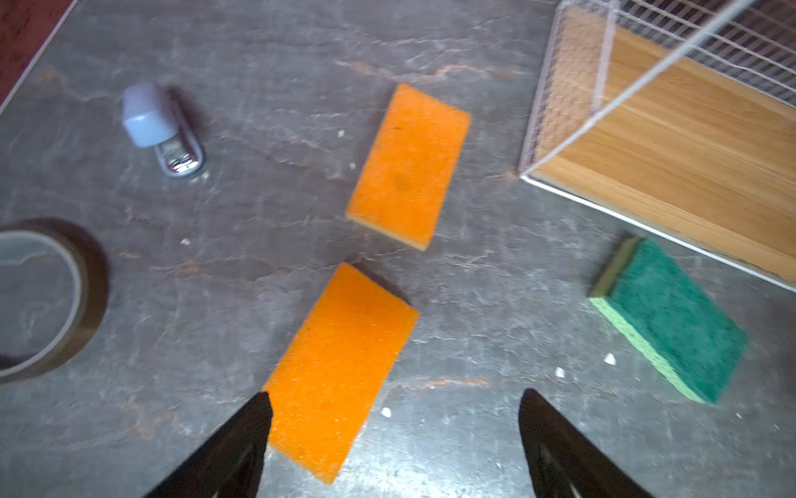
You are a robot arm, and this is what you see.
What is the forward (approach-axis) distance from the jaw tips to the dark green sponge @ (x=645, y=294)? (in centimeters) Around 12 centimeters to go.
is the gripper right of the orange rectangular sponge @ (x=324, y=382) Yes
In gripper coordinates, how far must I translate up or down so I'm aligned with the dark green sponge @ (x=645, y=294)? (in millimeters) Shift 47 millimeters down.
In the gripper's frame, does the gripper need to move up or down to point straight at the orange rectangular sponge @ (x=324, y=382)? The gripper should go down.
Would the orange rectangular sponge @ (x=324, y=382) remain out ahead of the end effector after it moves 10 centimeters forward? No
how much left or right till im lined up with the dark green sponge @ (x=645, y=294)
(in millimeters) About 207 millimeters to the right.
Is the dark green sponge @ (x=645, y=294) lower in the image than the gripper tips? No.
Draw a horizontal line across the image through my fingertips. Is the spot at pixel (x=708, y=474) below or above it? In the image, the spot at pixel (x=708, y=474) is below the fingertips.
